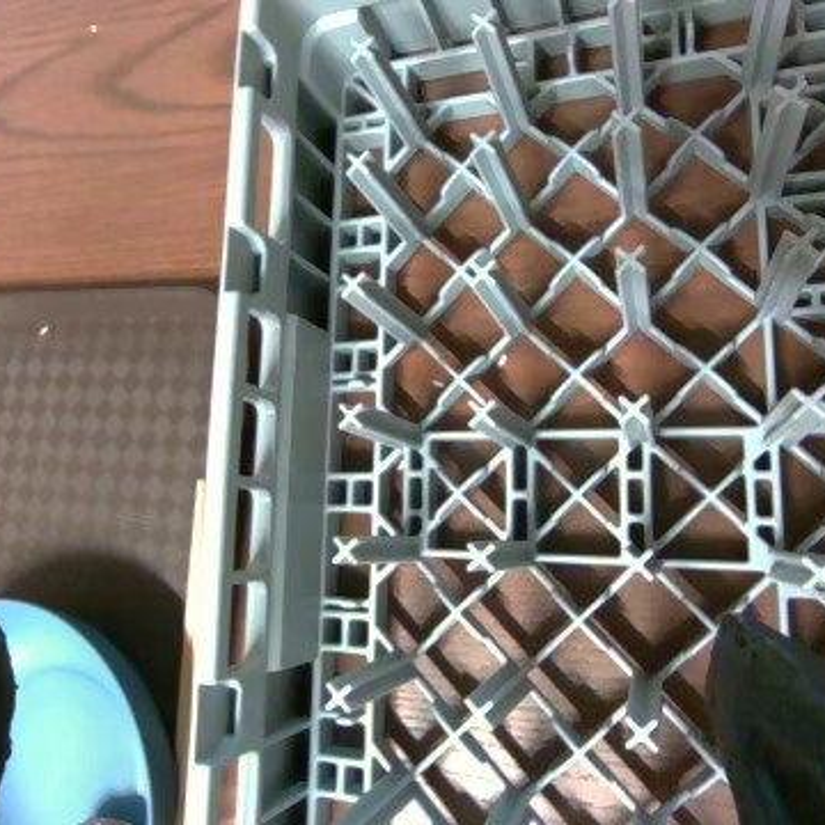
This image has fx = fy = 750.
How much should the hand move in the plane at right angles to the fingers to point right at the light blue cup?
154 mm to the left and 279 mm down
Could you estimate how far the light blue cup is from the camera?
408 mm
